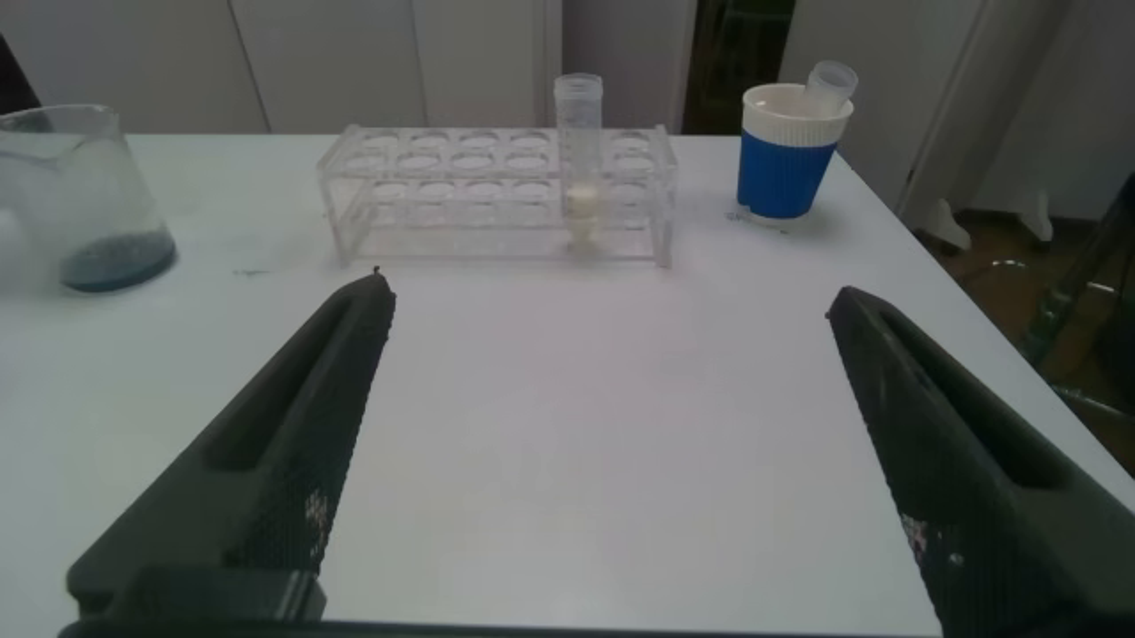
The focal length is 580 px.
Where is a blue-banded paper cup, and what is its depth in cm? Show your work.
Location: (790, 140)
Opposite edges: (790, 219), (799, 85)
Apparent size = √((799 - 790)² + (219 - 85)²) = 134 px
Actual size ≈ 10.3 cm
Depth = focal length × actual size / apparent size = 580 × 10.3 / 134 = 44.6 cm
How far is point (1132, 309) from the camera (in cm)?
119.7
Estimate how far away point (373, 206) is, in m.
0.42
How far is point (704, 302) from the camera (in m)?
0.38
